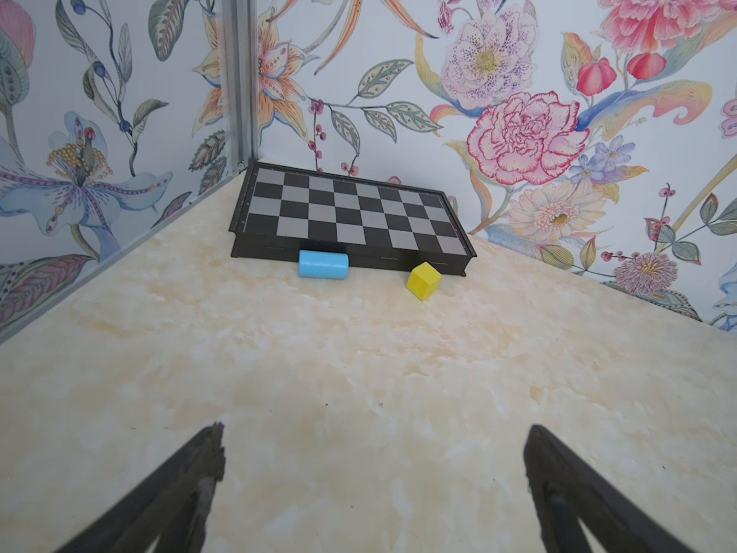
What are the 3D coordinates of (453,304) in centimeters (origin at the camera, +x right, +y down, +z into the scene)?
(11.2, 3.3, 40.4)

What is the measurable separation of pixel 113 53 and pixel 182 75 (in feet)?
0.314

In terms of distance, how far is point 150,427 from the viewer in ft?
0.784

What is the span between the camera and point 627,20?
0.351 metres

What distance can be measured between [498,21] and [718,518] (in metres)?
0.548

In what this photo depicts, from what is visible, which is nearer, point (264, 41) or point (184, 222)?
point (184, 222)

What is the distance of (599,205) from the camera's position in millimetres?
476

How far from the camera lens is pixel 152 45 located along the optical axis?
356 millimetres

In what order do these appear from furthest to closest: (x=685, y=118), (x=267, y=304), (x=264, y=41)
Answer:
(x=264, y=41) > (x=685, y=118) > (x=267, y=304)

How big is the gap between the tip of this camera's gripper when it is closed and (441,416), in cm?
22.3

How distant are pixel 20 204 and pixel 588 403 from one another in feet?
1.977

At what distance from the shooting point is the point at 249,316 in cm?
32.4

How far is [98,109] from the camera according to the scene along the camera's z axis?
0.327 m

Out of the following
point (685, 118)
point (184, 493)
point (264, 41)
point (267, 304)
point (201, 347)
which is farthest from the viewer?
point (264, 41)

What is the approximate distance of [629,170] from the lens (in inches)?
17.21

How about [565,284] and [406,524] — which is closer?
[406,524]

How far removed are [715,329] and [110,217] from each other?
2.977 feet

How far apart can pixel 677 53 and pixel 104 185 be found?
0.689m

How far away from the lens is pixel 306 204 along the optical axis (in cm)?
41.8

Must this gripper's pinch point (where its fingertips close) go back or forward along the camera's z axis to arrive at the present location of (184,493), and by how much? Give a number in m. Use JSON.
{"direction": "back", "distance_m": 0.017}

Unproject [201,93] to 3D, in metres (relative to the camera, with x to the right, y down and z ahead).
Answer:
(-0.241, -0.249, 0.450)

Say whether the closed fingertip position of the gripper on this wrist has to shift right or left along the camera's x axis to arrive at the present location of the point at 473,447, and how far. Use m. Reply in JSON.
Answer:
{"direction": "right", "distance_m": 0.093}

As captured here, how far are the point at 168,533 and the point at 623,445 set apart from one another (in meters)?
0.405

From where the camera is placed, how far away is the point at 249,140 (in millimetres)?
555

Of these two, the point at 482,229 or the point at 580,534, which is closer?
the point at 580,534

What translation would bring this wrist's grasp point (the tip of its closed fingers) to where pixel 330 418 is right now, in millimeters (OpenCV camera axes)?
(-35, 66, 175)

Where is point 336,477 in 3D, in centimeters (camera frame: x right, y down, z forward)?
(-2.5, 14.4, 24.2)
